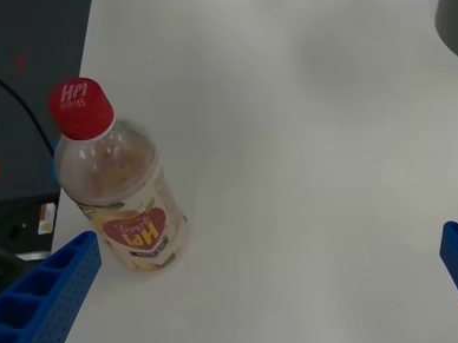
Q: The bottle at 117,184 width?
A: around 6.1 cm
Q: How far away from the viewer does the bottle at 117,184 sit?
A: around 29.1 cm
